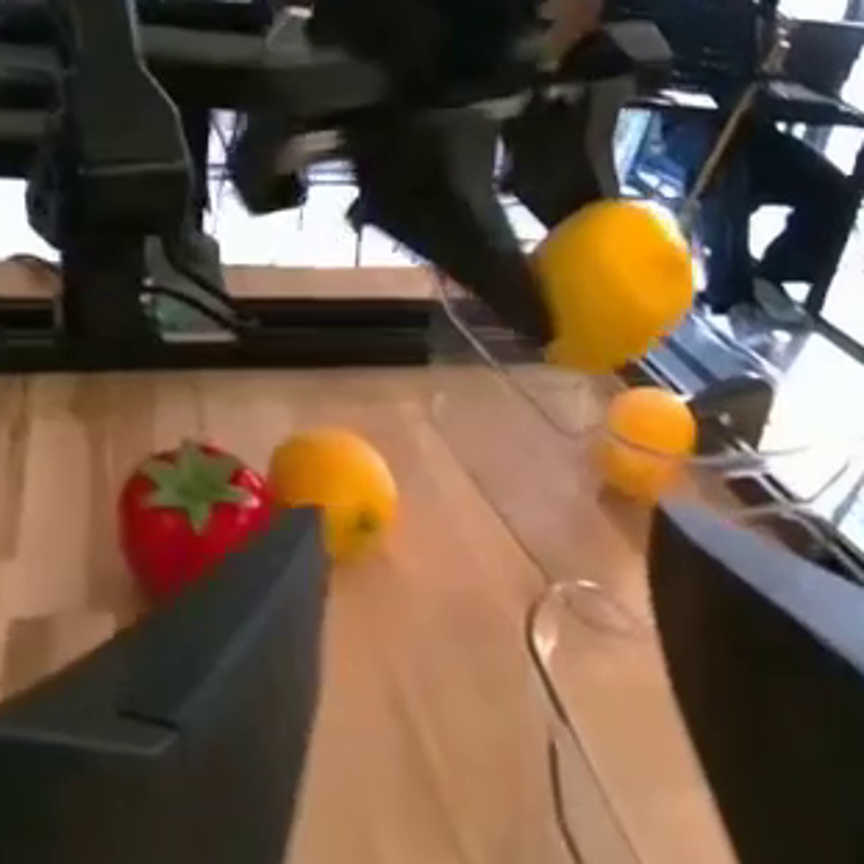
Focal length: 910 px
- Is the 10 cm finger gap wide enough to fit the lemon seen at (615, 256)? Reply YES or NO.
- YES
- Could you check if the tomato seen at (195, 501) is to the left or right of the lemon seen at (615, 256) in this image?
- left
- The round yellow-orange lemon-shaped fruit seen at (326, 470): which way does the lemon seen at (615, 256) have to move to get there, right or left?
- left
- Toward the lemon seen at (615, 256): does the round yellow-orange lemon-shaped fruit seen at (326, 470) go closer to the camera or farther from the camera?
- closer
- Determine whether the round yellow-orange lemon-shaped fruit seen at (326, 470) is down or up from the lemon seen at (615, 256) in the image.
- down
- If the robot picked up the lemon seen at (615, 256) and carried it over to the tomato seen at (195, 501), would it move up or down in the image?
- down
